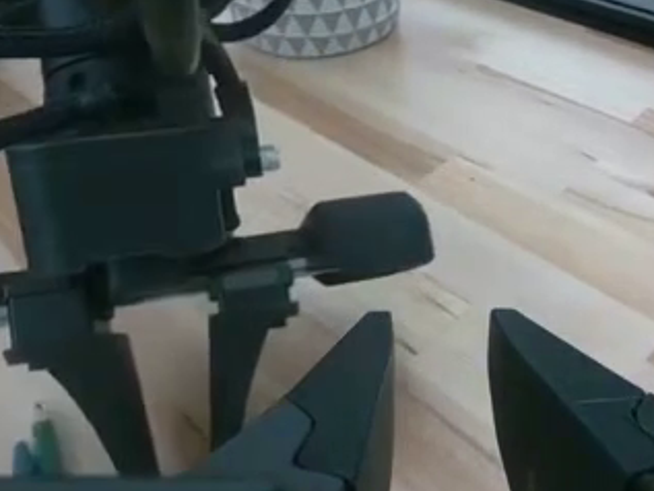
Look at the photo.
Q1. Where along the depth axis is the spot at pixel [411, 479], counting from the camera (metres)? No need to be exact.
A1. Close to 0.24 metres.

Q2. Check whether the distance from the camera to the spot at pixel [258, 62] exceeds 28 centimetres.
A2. Yes.

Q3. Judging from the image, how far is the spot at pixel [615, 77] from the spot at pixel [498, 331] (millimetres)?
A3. I get 389 millimetres.

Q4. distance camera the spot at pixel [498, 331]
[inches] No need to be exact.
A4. The camera is 4 inches from the spot at pixel [498, 331].

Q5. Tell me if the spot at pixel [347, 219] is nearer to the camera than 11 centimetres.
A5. No.

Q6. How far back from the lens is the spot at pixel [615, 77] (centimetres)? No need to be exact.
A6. I'd say 43 centimetres.

